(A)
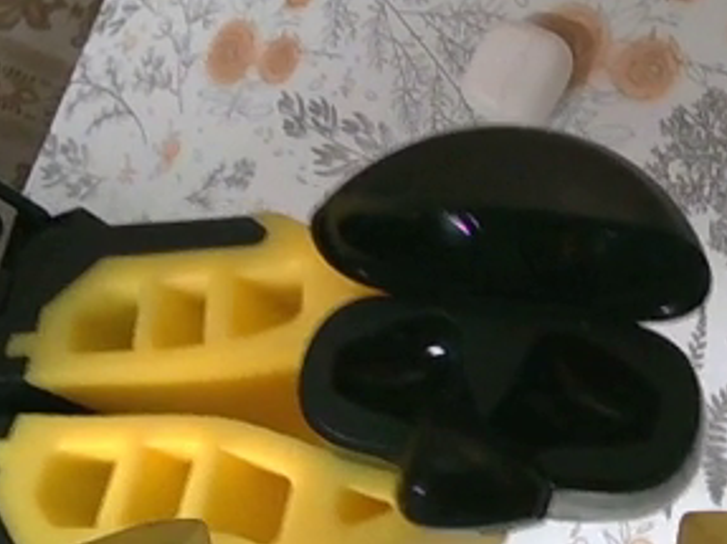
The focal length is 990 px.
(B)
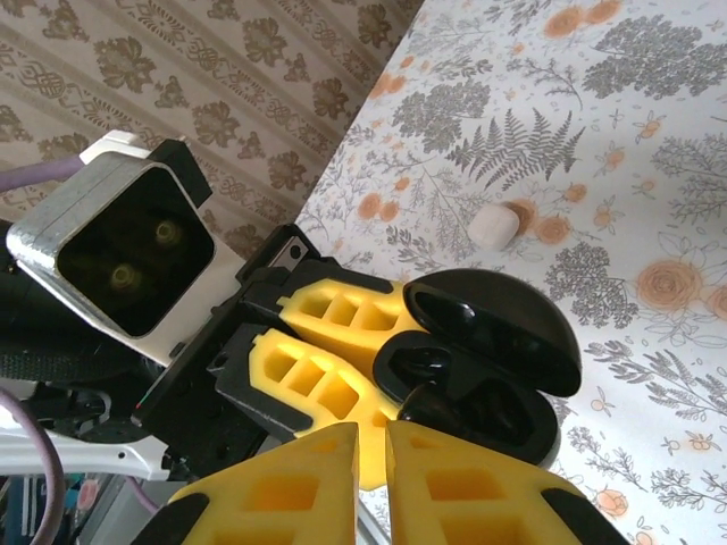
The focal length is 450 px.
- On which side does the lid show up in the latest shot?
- Right.
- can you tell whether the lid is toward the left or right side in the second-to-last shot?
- Right.
